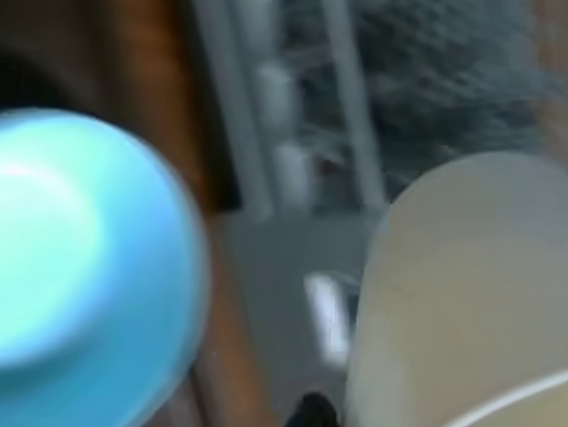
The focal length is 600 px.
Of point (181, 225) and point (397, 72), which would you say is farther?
point (397, 72)

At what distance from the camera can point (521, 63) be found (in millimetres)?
670

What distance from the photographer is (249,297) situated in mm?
344

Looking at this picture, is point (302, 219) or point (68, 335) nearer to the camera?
point (68, 335)

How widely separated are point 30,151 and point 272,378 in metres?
0.194

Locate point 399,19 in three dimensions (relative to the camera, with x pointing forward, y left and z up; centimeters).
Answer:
(50.8, -10.1, 16.7)

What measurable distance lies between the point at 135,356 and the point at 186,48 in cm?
16.0

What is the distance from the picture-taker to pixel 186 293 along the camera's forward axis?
25.6 centimetres

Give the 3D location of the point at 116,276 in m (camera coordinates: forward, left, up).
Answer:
(0.269, 0.073, -0.028)

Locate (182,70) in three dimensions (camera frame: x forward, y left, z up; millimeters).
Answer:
(321, 53, 75)

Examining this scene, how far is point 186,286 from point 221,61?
4.59 inches

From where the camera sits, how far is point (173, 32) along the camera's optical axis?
316mm

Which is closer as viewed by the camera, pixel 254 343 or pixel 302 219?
pixel 302 219

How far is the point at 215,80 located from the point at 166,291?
11.4cm

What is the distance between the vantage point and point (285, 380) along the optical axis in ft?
1.155

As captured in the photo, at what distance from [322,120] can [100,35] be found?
0.358 feet

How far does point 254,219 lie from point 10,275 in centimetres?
12.3

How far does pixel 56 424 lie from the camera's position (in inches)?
8.86

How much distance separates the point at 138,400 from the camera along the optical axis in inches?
9.27

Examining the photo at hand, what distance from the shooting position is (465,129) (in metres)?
0.605

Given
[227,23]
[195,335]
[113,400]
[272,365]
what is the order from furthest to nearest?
[272,365]
[195,335]
[227,23]
[113,400]

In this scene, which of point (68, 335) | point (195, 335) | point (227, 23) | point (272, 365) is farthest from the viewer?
point (272, 365)

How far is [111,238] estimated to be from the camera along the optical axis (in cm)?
26.9
